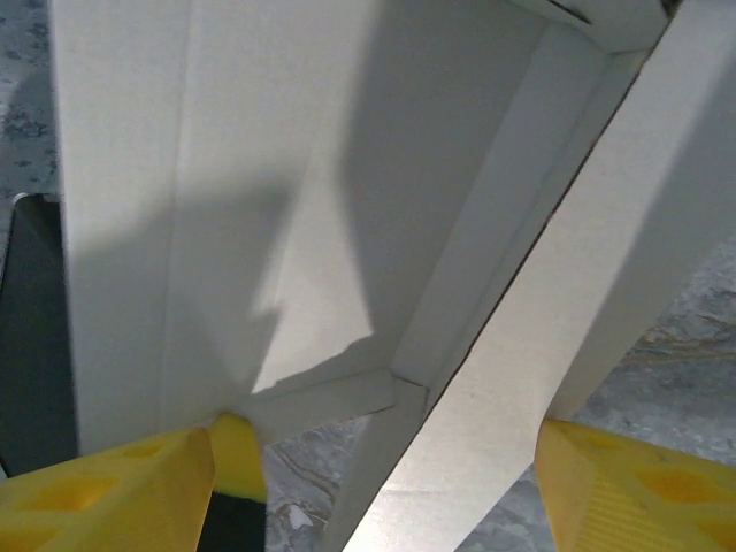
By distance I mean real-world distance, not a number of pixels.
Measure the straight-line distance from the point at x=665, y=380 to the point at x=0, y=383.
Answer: 22.6 inches
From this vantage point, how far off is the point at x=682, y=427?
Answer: 7.7 inches
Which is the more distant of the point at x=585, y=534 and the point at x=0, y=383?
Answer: The point at x=0, y=383
